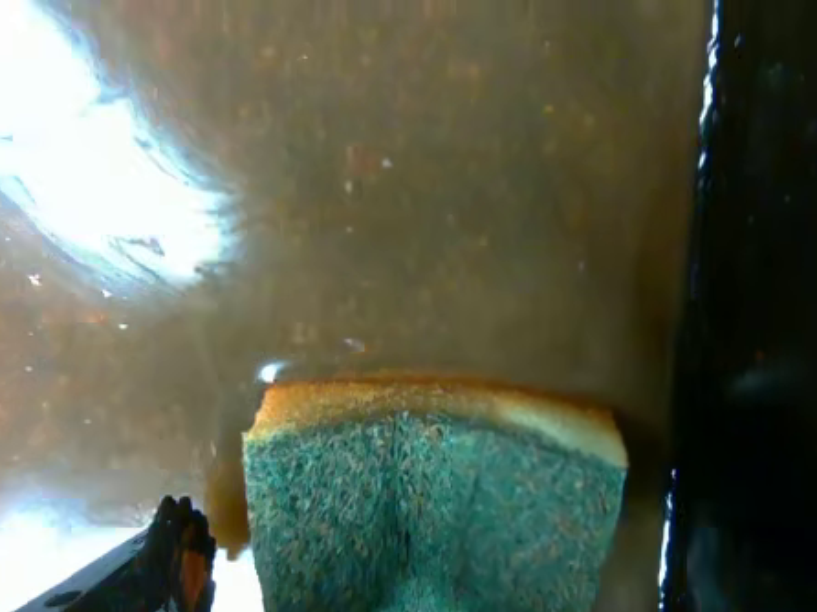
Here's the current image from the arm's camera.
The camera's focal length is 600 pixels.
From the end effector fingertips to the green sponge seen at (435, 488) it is 10 mm.
